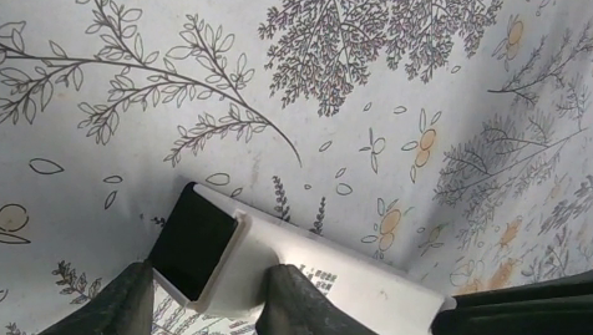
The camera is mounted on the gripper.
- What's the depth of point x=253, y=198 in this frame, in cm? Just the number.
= 16.7
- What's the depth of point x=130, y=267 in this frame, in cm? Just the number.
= 13.0
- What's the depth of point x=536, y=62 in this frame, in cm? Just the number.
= 26.7
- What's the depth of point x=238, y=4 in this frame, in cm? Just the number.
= 13.8
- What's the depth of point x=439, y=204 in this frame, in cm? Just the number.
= 25.5
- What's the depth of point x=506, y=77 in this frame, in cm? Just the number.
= 25.2
